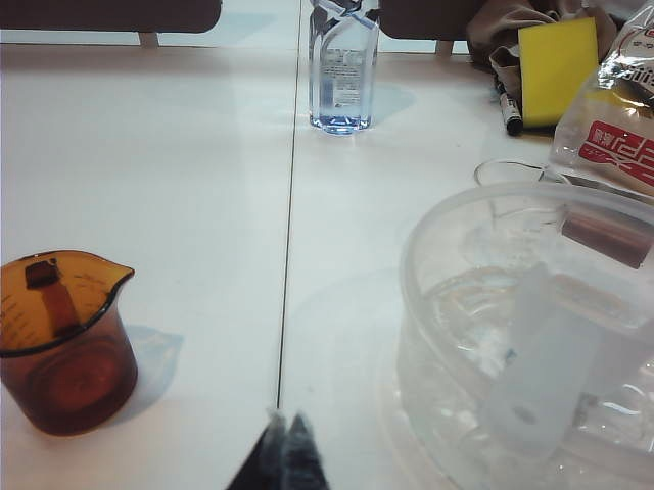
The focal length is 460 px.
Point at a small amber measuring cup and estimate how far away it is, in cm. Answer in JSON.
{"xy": [62, 341], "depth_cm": 16.9}
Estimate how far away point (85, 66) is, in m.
0.564
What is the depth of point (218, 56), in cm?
61.2
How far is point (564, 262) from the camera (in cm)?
27.4
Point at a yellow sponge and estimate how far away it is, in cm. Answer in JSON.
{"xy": [557, 67], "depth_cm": 44.8}
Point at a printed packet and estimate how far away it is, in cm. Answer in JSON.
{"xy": [623, 112], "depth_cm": 33.2}
